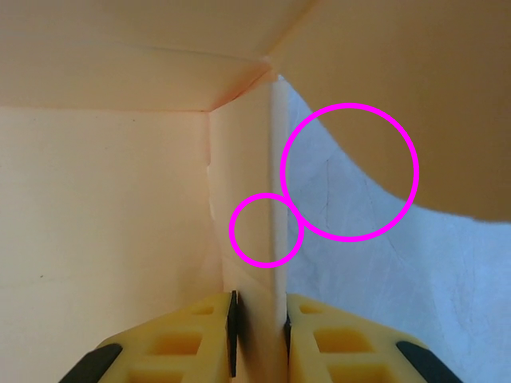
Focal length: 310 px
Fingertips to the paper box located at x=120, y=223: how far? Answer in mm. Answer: around 50 mm
